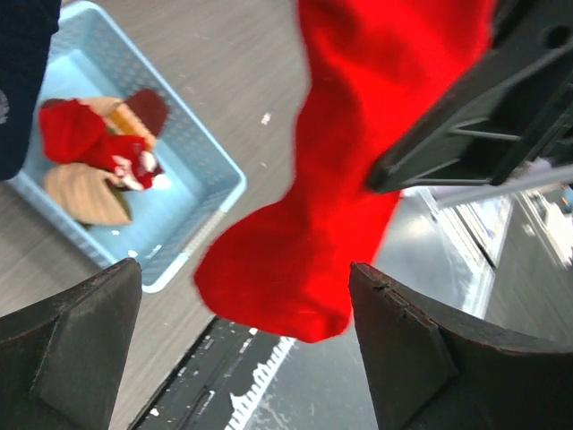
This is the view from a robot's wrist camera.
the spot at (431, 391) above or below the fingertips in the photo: below
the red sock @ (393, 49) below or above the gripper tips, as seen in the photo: above
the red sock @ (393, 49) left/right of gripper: right
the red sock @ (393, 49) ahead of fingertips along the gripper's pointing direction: 4.5 cm
